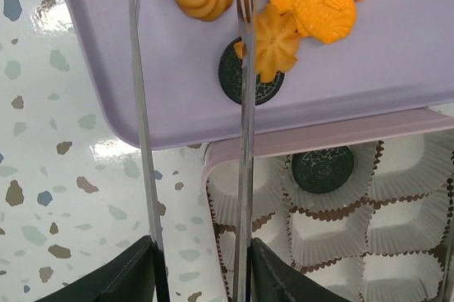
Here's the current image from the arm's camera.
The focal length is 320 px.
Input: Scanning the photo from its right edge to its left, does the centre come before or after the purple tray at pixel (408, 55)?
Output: After
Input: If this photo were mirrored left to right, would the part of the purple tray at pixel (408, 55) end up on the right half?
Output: No
